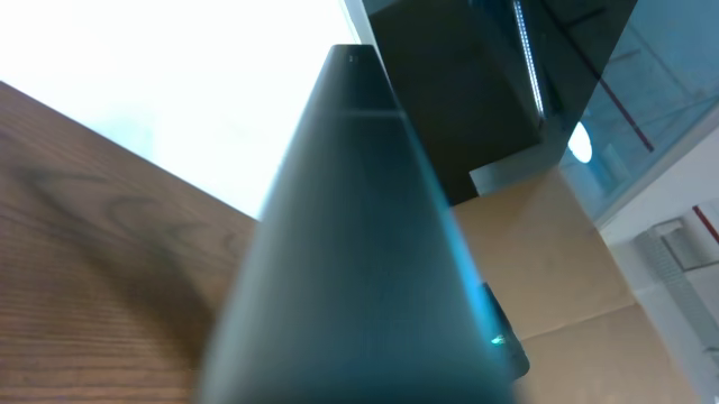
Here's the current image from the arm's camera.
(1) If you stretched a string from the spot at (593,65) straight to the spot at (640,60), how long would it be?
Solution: About 0.33 meters apart.
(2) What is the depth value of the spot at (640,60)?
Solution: The camera is 2.58 meters from the spot at (640,60).
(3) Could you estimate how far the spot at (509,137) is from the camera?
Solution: 1.29 meters from the camera.
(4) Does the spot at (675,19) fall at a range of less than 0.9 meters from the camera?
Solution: No
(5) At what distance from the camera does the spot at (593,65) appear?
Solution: About 2.86 meters from the camera.
